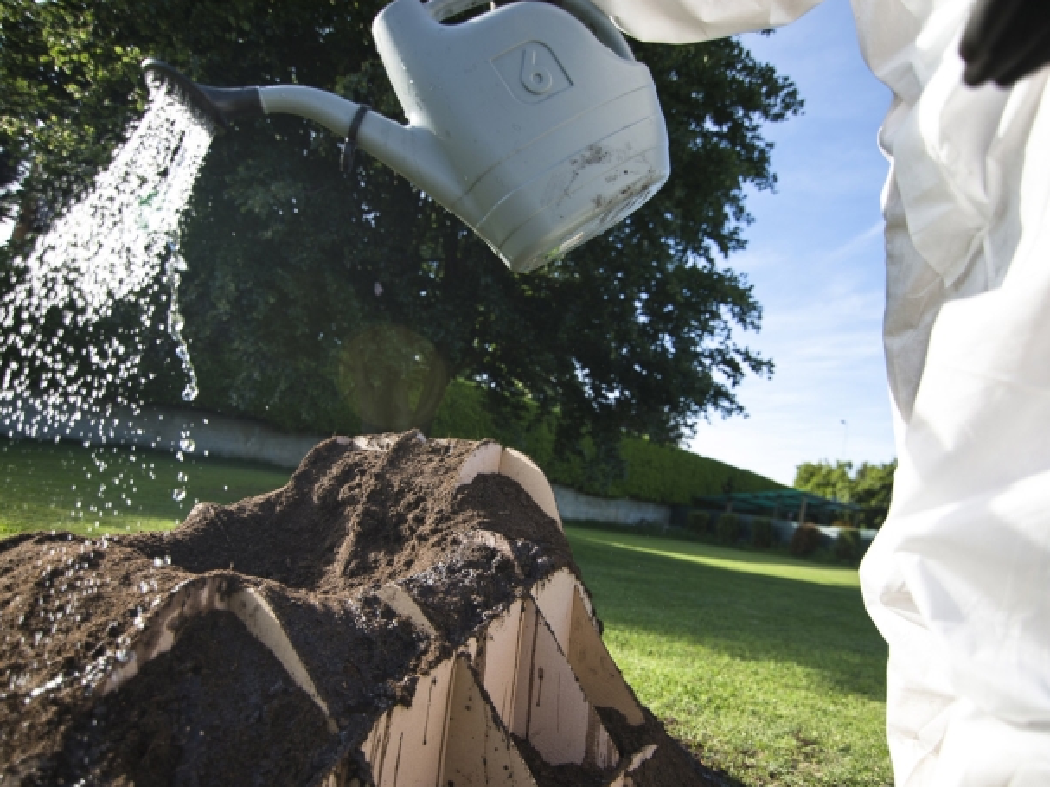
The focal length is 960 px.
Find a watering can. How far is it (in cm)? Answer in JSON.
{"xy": [495, 118], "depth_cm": 97.5}
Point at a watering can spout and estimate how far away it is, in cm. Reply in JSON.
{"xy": [319, 111], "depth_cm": 102.7}
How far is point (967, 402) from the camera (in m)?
0.74
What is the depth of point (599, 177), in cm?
98.3
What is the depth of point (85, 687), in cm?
78.5
